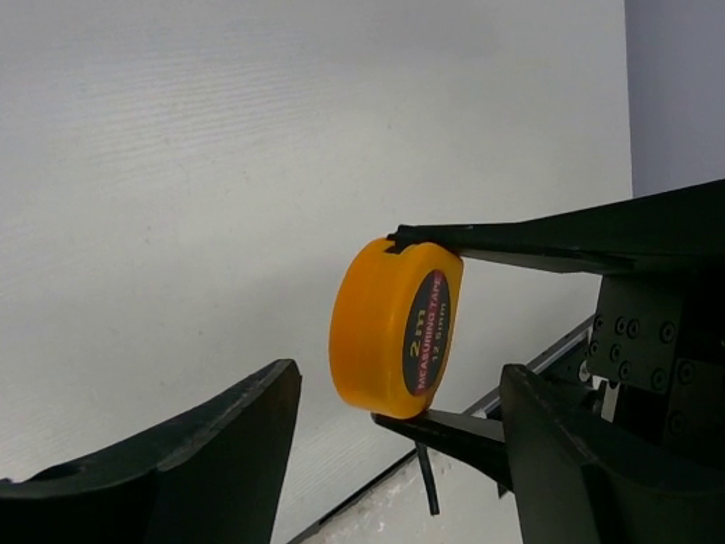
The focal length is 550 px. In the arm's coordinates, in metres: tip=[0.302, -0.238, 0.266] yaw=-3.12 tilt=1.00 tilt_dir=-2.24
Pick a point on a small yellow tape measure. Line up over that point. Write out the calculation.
Small yellow tape measure: at (395, 301)
Going straight down, the gripper lands at: (394, 370)
Error right in the image ≈ 0.000 m
Error up in the image ≈ 0.019 m
Image right, in the arm's axes = (cos(yaw), sin(yaw)) = (cos(-3.12), sin(-3.12)) = (-1.000, -0.022)
Image up, in the arm's axes = (-sin(yaw), cos(yaw)) = (0.022, -1.000)
Move = error right × image right + error up × image up = 0.000 × (-1.000, -0.022) + 0.019 × (0.022, -1.000) = (0.000, -0.019) m
New position = tip + move = (0.302, -0.238) + (0.000, -0.019) = (0.302, -0.257) m
Distance to move = √(0.000² + (-0.019)²) = 0.019 m
Lined up before moving (within 0.02 m)? 0.019 < 0.02, so yes
